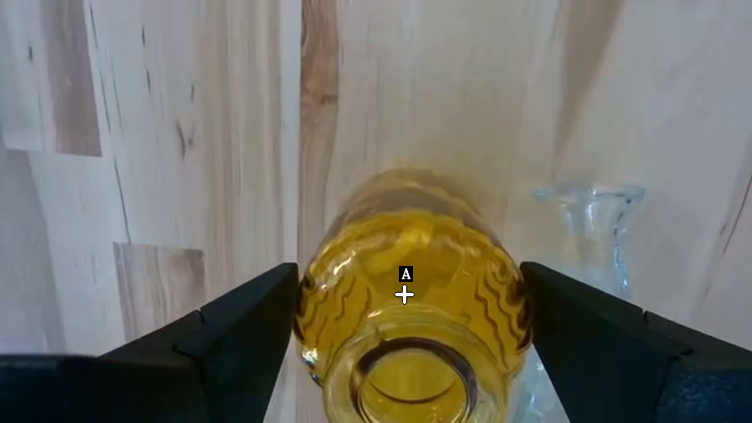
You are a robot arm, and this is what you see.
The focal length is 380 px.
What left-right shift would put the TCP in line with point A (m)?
0.004 left
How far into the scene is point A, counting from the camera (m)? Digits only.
0.088
